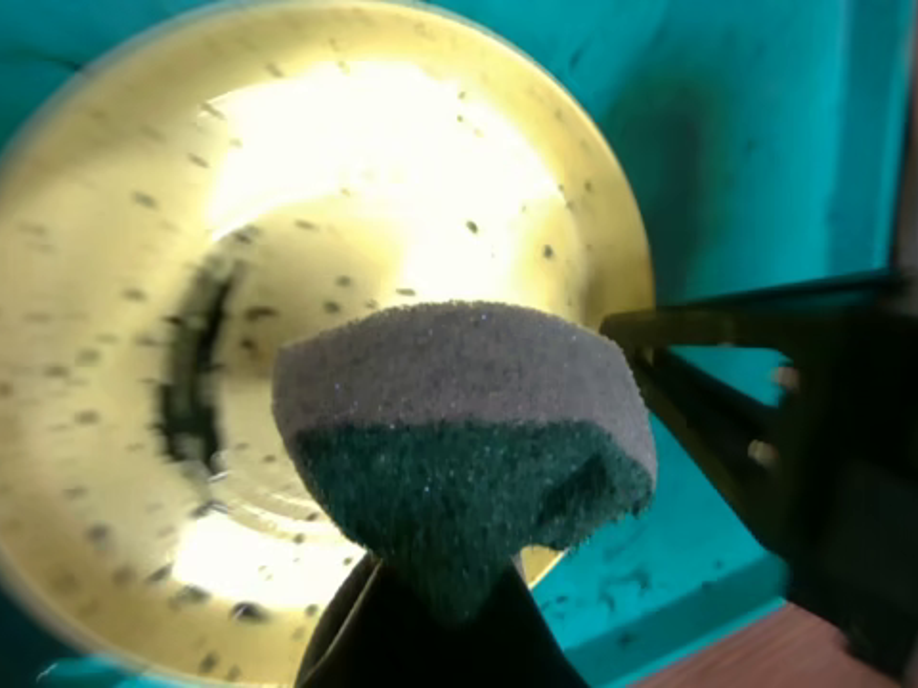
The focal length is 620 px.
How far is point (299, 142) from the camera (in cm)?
15.6
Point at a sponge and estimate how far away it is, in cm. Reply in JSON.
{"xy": [461, 409], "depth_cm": 6.9}
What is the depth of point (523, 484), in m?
0.071
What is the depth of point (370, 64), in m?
0.158
